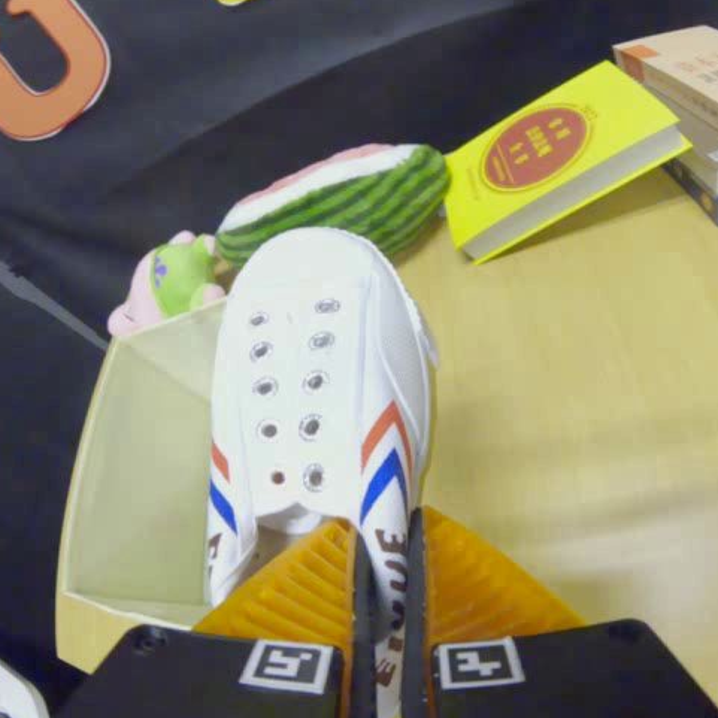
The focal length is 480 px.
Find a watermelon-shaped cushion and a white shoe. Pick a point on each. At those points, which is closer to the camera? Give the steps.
Watermelon-shaped cushion: at (373, 190), depth ≈ 48.8 cm
White shoe: at (327, 351), depth ≈ 15.8 cm
Compare the depths: 15.8 < 48.8
Closer to the camera: white shoe
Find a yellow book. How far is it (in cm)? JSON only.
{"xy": [591, 135], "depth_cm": 42.2}
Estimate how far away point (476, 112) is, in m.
0.68
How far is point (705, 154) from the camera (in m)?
0.36
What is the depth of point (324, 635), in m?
0.08
